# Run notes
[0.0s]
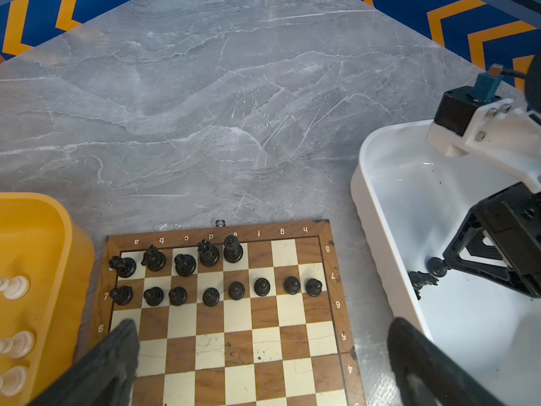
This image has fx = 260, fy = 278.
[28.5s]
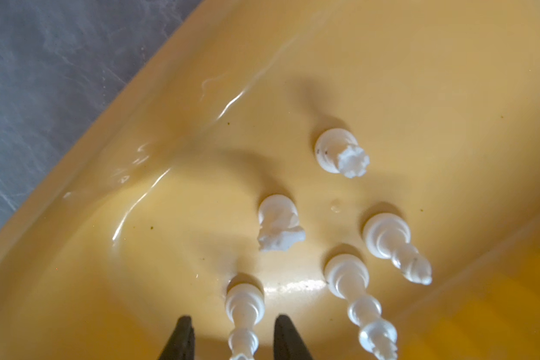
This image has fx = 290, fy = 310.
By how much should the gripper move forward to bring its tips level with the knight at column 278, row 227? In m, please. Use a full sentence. Measured along the approach axis, the fingertips are short of the knight at column 278, row 227 by 0.033 m.
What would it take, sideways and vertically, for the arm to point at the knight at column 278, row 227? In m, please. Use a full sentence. To point right at the knight at column 278, row 227, I need to shift 0.019 m to the right and 0.015 m up.
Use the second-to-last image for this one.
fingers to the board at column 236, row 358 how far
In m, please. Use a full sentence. The gap from the gripper tips to the board at column 236, row 358 is around 0.165 m.
